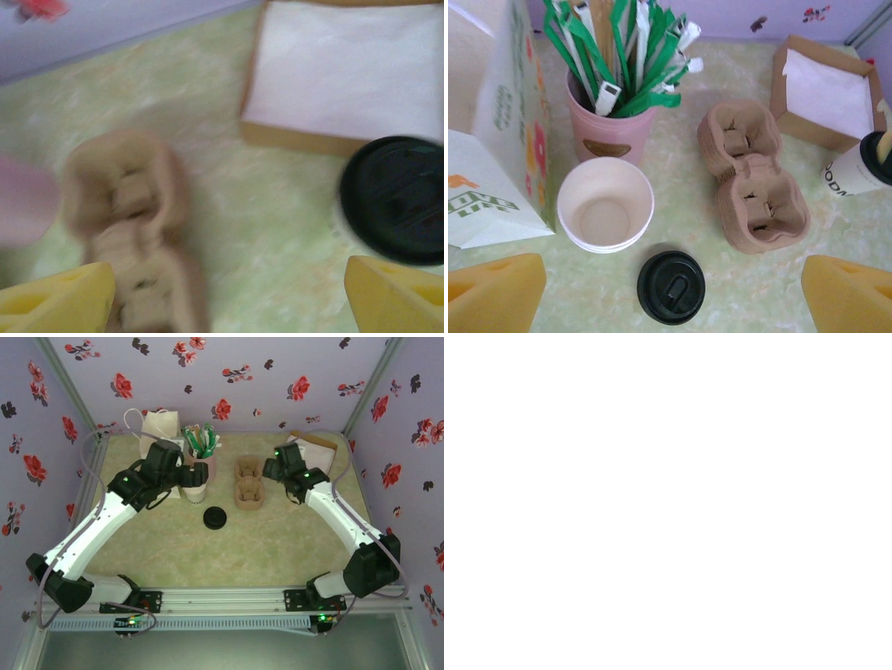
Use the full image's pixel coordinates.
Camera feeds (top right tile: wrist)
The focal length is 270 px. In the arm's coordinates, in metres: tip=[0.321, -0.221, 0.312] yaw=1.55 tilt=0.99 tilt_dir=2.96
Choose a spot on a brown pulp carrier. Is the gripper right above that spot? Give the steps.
Brown pulp carrier: pixel (753, 187)
Spot straight below the gripper: (616, 286)
Error right in the picture ≈ 0.168 m
Error up in the picture ≈ 0.129 m
Picture right, in the arm's axes = (cos(yaw), sin(yaw)) = (cos(1.55), sin(1.55)) = (0.021, 1.000)
Picture up, in the arm's axes = (-sin(yaw), cos(yaw)) = (-1.000, 0.021)
Move = error right * picture right + error up * picture up = 0.168 * (0.021, 1.000) + 0.129 * (-1.000, 0.021) = (-0.125, 0.171) m
Goal = tip + move = (0.321, -0.221) + (-0.125, 0.171) = (0.196, -0.050) m
Length of the move = sqrt((-0.125)^2 + 0.171^2) = 0.212 m
Lined up (within 0.02 m)? 0.212 >= 0.02, so no
